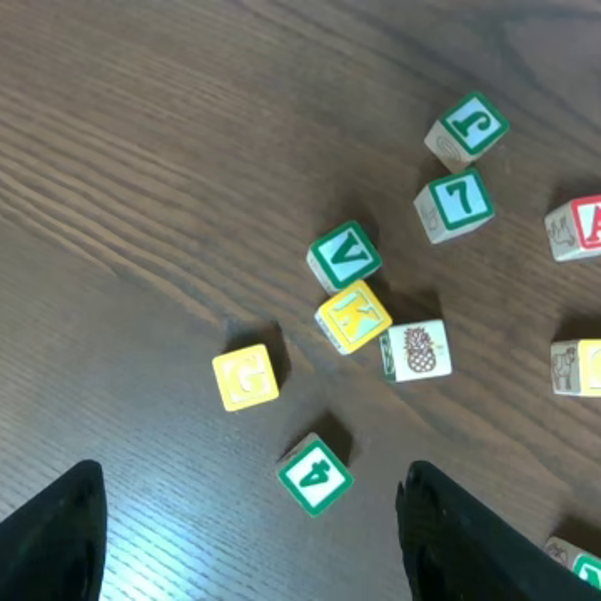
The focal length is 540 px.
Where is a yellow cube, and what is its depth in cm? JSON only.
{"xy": [244, 376], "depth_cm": 29.2}
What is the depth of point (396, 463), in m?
0.312
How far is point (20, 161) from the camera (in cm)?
34.7
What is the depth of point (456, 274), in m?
0.325
